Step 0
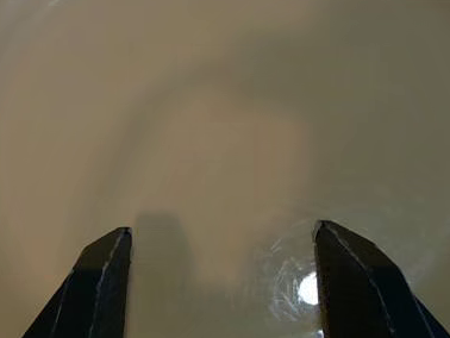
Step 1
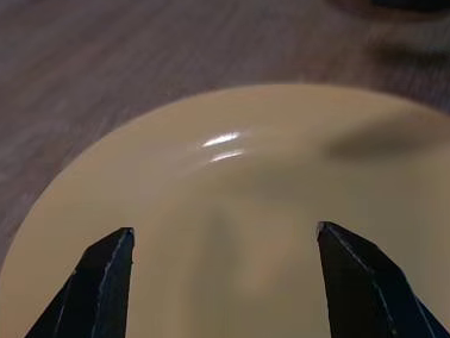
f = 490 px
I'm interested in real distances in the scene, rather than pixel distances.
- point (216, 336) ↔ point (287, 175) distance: 3 inches.
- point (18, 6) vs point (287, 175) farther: Point (18, 6).
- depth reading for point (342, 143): 9 inches.
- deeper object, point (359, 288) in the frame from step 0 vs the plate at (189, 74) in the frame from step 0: The plate at (189, 74) in the frame from step 0.
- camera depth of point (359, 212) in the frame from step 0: 5 inches.
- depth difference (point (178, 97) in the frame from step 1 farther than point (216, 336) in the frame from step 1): 5 inches.
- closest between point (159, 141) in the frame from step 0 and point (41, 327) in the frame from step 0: Point (41, 327) in the frame from step 0.
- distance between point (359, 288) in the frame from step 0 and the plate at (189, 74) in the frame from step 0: 3 inches.
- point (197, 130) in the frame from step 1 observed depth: 10 inches.
